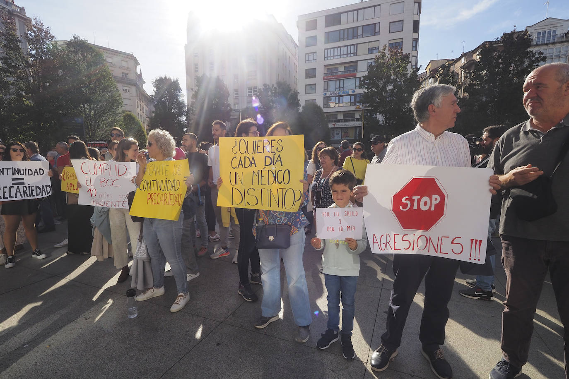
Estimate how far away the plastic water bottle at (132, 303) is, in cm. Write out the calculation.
Edges: (130, 288), (132, 318)
Real size: about 34.5 cm
Size in the image = sqrt((132 - 130)^2 + (318 - 288)^2) = 30 px
Focal length: about 270 px
Depth = focal length * real size / size in the image = 270 * 34.5 / 30 = 310.5 cm
